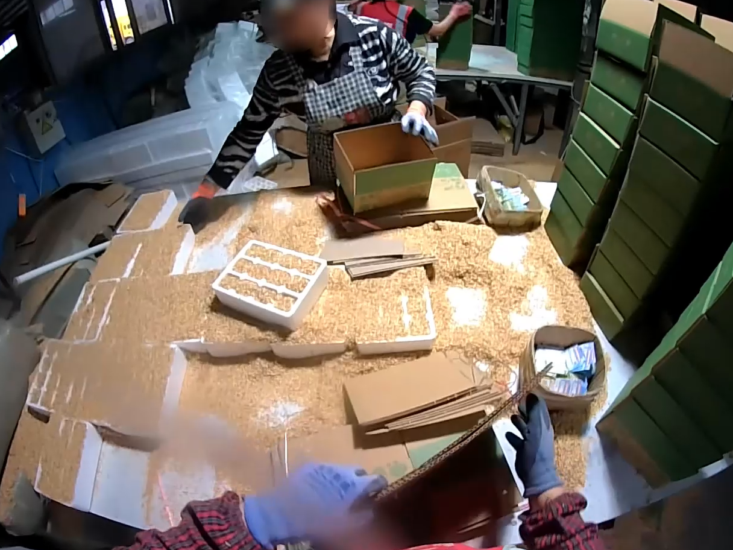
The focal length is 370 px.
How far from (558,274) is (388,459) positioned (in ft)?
2.364

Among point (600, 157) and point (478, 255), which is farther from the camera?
point (478, 255)

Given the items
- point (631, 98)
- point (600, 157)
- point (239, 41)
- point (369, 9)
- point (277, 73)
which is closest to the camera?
point (631, 98)

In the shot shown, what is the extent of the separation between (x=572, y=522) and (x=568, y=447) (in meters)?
0.368

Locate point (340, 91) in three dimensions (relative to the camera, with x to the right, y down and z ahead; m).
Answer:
(-0.078, -0.566, 1.037)

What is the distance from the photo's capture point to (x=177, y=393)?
80.3cm

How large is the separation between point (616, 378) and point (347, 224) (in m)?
0.890

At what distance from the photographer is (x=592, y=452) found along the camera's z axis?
26.02 inches

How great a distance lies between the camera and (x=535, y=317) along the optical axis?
3.011 ft

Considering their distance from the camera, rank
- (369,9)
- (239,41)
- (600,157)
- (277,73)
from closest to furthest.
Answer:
1. (600,157)
2. (277,73)
3. (369,9)
4. (239,41)

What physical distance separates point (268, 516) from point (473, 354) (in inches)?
26.17

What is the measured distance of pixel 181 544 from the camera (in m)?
0.250

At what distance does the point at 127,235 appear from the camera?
1137 millimetres

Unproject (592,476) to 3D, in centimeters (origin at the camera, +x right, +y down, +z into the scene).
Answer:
(50.8, 44.0, 62.1)

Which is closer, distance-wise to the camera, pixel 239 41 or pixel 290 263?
pixel 290 263

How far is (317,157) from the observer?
1296mm

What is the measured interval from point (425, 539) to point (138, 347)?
2.690ft

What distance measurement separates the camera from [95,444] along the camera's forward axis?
2.275 ft

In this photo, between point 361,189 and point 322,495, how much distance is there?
33.66 inches

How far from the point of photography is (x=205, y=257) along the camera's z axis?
1.144m

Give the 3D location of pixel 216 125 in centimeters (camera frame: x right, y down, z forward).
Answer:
(-97.1, -99.1, 213.9)

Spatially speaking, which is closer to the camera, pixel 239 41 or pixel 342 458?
pixel 342 458

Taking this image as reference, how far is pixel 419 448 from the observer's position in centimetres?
67.0
